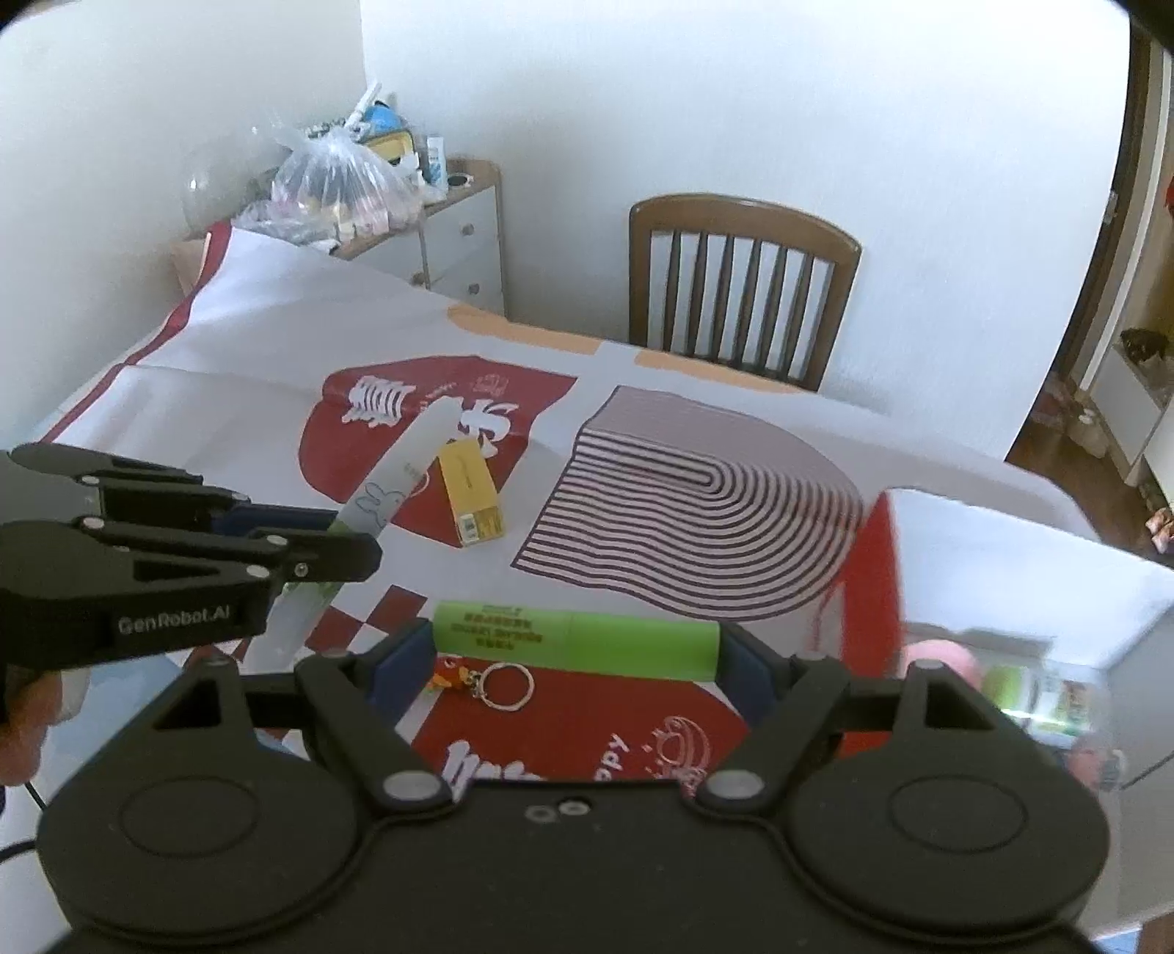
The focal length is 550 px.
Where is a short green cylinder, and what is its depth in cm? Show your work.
Location: (577, 638)
Opposite edges: (572, 671), (577, 612)
Span in the image = √((577 − 572)² + (671 − 612)²) = 59 px
Real span ≈ 1.5 cm
Depth = focal length × real span / span in the image = 550 × 1.5 / 59 = 14.0 cm
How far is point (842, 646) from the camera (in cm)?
24.4
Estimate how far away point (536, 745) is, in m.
0.256
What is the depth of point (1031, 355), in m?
0.839
